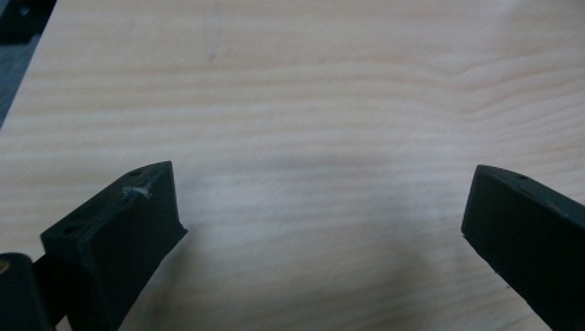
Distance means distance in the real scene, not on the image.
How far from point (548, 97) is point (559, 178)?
0.049m

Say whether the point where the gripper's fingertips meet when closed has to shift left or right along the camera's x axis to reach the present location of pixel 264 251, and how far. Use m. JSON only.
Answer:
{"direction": "left", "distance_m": 0.019}

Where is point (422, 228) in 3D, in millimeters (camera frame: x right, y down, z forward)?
(48, 23, 111)

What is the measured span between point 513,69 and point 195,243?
0.179 meters

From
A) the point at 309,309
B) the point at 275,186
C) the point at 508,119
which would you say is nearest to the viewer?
the point at 309,309

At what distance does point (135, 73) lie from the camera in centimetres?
13.8

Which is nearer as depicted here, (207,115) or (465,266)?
(465,266)

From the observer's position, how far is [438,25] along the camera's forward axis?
0.568ft

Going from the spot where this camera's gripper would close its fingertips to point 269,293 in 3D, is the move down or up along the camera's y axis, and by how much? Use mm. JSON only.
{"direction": "down", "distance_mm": 34}

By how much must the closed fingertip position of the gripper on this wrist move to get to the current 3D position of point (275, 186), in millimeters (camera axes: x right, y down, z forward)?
(-16, 1, 2)

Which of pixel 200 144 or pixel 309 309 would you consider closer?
pixel 309 309

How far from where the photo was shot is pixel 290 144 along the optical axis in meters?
0.125

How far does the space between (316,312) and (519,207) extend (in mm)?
64

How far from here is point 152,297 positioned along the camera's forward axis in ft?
0.308

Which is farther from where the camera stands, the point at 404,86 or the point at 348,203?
the point at 404,86

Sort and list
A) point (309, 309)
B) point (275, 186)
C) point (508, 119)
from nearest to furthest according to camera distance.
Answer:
point (309, 309), point (275, 186), point (508, 119)

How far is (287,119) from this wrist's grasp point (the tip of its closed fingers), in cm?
3.5

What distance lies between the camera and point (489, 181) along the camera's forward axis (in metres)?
0.072

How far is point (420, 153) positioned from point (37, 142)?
0.155 m

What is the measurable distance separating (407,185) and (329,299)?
0.178 feet

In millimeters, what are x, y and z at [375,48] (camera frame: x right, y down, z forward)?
(44, -62, 159)

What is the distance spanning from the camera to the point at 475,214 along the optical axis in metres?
0.077

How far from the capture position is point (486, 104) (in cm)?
14.4

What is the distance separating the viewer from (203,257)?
3.97 inches

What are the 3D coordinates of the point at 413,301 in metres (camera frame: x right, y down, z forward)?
(0.040, 0.045, 0.098)

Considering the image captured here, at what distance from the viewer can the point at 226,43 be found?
0.501 ft

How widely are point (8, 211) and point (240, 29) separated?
12.6 centimetres
